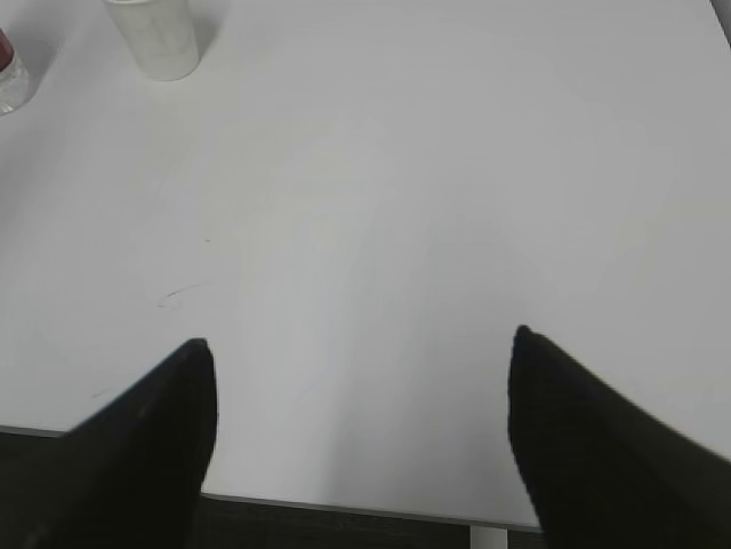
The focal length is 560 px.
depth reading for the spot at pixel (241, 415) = 336 mm
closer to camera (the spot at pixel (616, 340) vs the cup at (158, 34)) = The spot at pixel (616, 340)
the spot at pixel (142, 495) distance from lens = 82 mm
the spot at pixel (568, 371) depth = 101 mm
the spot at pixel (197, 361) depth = 105 mm
